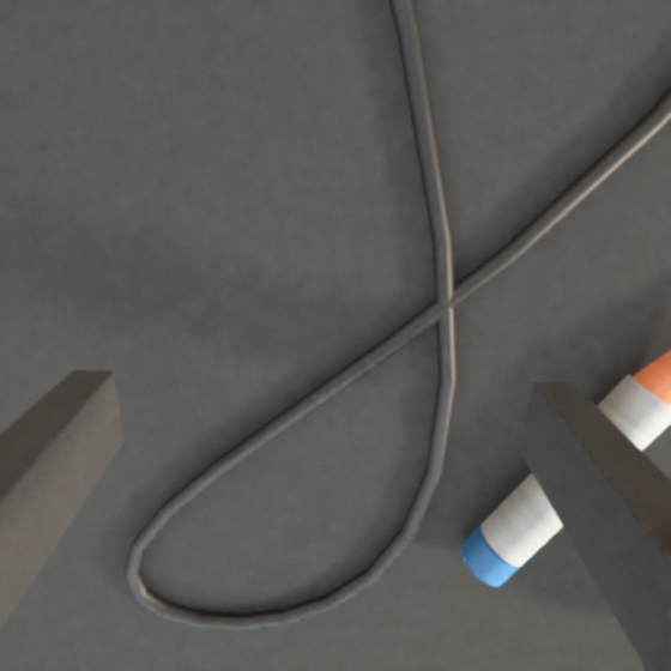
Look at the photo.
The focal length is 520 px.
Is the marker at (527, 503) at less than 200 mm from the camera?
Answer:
yes
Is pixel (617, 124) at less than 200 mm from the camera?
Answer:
yes
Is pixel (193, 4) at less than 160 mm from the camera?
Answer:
yes
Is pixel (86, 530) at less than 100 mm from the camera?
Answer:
no
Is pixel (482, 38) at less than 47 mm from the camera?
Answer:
no
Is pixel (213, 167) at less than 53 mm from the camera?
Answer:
no
